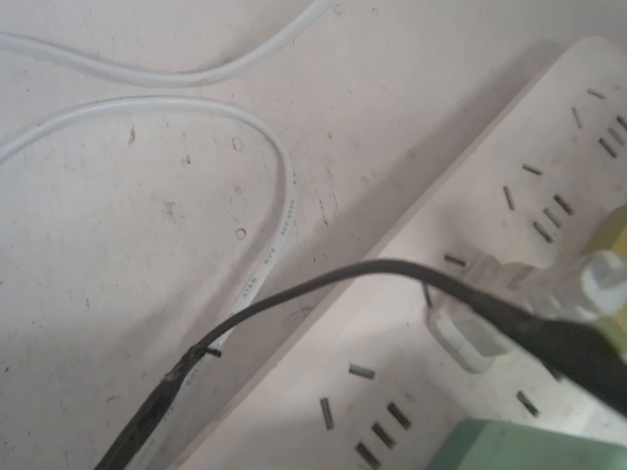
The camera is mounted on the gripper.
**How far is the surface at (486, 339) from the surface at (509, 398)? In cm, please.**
2.0 cm

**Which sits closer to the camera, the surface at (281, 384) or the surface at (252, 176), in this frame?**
the surface at (281, 384)

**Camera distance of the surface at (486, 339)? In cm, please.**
12.5 cm

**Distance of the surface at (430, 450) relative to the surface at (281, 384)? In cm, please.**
4.4 cm

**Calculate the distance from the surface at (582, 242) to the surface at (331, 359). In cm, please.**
9.1 cm

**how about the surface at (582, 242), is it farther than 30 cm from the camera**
no

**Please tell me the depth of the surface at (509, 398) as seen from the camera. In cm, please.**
13.2 cm

